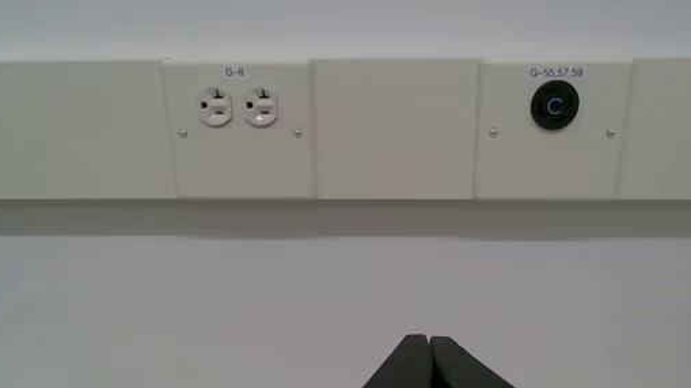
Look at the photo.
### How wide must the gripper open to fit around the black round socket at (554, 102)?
Somewhere near 3.5cm.

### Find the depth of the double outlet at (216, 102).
Looks like 39.0cm.

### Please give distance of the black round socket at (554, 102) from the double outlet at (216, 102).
Around 25.0cm.

